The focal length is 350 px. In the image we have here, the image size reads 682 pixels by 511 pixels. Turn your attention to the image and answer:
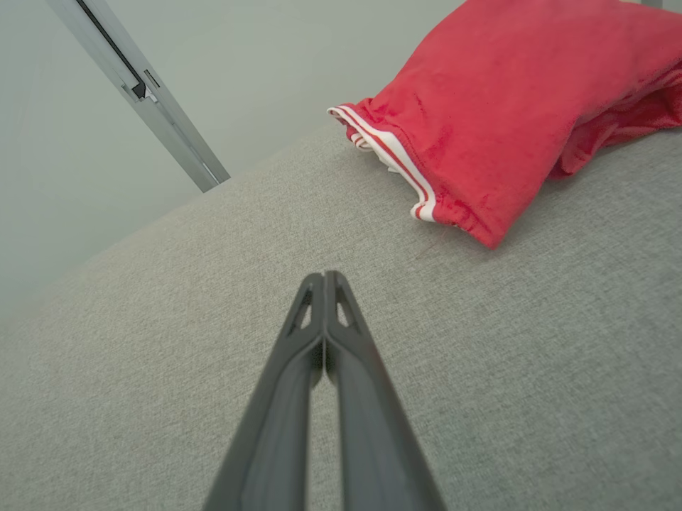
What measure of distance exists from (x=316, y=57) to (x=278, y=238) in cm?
52.2

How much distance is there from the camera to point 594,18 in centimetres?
21.5

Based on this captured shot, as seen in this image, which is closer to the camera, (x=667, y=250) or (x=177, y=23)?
(x=667, y=250)

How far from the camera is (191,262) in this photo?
30.6cm

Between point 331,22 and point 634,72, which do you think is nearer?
point 634,72

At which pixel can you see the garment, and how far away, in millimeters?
[526, 106], 193 millimeters

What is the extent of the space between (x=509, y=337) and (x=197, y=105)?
69.2 centimetres

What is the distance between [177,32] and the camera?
57.8 cm

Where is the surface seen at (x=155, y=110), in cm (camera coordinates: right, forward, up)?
(-35.1, 63.8, 27.7)

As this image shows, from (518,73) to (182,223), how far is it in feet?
1.114

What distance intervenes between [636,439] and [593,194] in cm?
12.7

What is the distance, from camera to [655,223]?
0.177m

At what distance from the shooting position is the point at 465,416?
151 mm

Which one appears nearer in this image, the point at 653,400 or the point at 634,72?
the point at 653,400

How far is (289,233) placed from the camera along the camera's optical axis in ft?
0.912

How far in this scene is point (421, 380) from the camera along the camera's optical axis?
0.167 m

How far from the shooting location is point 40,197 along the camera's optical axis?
673mm

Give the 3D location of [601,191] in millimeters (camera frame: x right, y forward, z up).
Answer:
(142, 200, 35)
